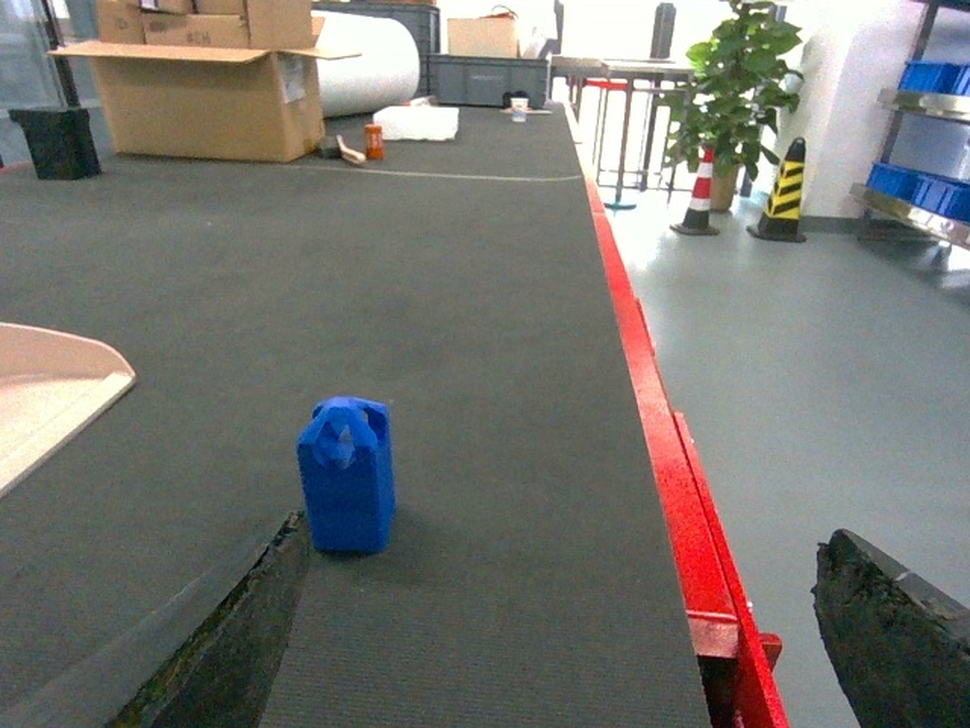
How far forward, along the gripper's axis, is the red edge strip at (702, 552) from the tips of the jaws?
Roughly 208 millimeters ahead of the tips.

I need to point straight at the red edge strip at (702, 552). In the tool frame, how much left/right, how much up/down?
The gripper should go 121 millimeters right and 225 millimeters down.

